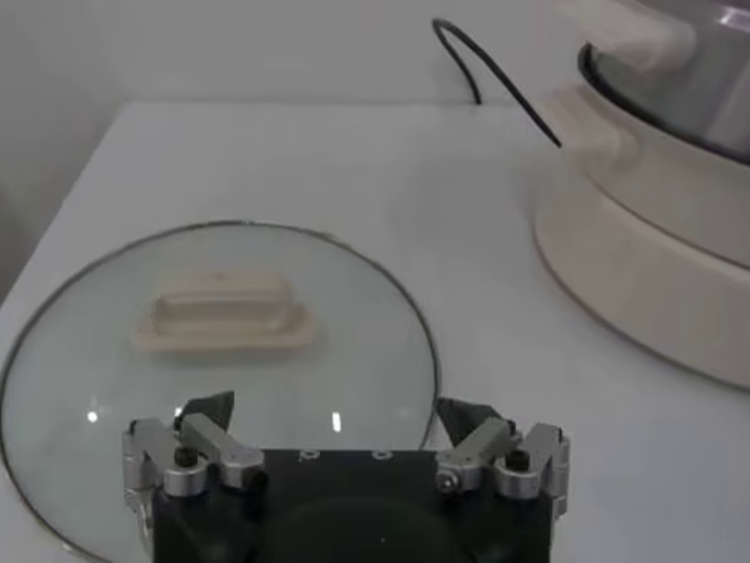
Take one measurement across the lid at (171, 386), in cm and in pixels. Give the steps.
Actual size ≈ 28.8 cm
Edges: (1, 456), (405, 292)
Apparent size = √((405 - 1)² + (456 - 292)²) = 436 px
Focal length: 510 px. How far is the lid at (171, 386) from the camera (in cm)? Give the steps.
Depth = focal length · actual size / apparent size = 510 · 28.8 / 436 = 33.7 cm
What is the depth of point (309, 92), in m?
0.646
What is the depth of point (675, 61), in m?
0.278
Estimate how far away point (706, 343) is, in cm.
33.1
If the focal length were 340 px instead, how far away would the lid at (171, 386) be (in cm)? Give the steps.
Depth = focal length · actual size / apparent size = 340 · 28.8 / 436 = 22.5 cm
